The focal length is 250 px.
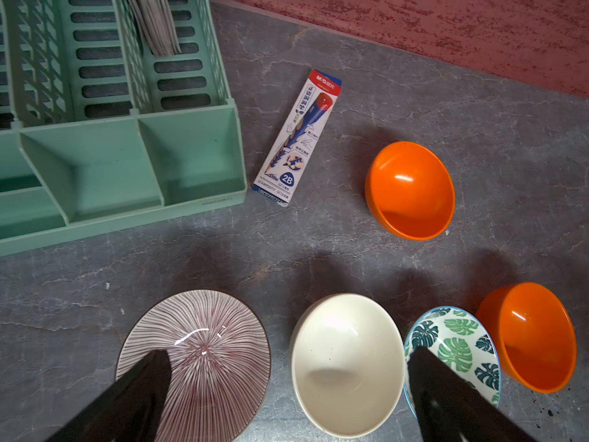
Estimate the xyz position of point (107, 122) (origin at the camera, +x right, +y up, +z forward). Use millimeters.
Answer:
(-149, 74, 193)

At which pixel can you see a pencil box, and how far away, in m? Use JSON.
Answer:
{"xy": [299, 133], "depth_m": 0.316}

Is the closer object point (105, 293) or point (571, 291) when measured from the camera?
point (105, 293)

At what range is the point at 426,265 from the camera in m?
0.343

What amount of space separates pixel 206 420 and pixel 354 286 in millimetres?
198

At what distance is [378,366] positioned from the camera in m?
0.247

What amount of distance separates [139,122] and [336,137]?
23.9 centimetres

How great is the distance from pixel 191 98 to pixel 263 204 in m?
0.153

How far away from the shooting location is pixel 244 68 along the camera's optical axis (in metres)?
0.333

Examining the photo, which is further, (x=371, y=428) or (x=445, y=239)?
(x=445, y=239)

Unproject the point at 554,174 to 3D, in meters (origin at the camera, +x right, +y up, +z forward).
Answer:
(0.446, 0.075, 0.437)

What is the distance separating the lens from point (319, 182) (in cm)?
32.8

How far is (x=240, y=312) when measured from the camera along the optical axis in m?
0.216

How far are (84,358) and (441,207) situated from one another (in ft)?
1.355

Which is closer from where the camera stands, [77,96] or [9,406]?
[9,406]

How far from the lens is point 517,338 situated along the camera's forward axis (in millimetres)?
337

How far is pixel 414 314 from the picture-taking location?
0.325 m

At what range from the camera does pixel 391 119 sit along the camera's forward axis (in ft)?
1.238
